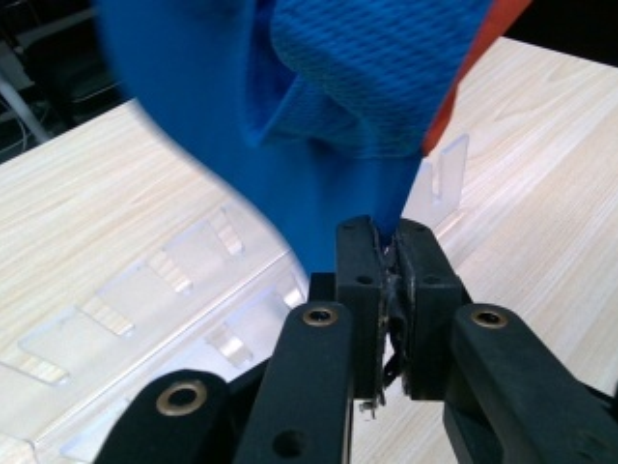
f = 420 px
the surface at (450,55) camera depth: 0.072 metres.
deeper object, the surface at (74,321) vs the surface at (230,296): The surface at (230,296).
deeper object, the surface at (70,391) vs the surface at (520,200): The surface at (520,200).
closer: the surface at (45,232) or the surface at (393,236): The surface at (393,236).
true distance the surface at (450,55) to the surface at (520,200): 0.258 metres.
